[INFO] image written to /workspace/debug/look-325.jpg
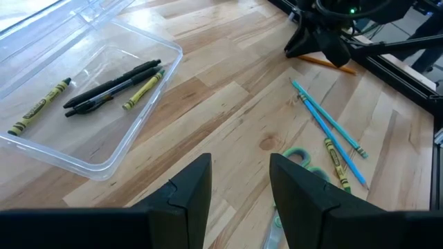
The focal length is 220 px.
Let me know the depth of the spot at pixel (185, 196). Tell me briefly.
That's 65 millimetres.
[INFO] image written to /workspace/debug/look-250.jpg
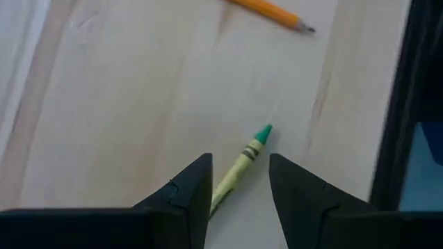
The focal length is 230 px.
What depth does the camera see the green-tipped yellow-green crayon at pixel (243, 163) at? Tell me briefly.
139 millimetres or so.
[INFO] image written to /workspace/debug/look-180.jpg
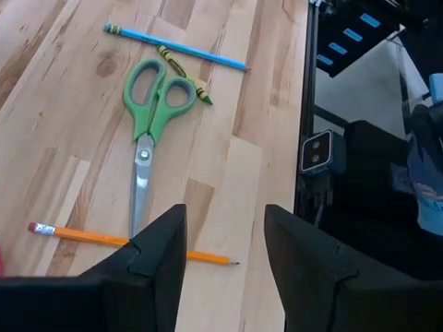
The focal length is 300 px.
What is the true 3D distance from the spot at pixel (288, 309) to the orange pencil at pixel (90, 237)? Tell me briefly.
roughly 205 millimetres
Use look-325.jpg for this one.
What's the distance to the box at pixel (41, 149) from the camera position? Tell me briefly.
Its depth is about 225 millimetres.
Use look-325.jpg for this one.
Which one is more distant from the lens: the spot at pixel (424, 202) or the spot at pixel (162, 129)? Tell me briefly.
The spot at pixel (424, 202) is more distant.
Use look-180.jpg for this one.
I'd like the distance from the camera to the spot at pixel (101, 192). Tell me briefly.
265 millimetres or so.
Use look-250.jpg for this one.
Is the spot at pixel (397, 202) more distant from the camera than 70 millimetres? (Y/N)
Y
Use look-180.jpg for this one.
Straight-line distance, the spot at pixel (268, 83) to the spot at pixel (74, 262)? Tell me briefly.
Roughly 318 millimetres.
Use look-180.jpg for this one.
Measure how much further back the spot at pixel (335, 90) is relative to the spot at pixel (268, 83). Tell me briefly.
The spot at pixel (335, 90) is 1573 millimetres farther back.
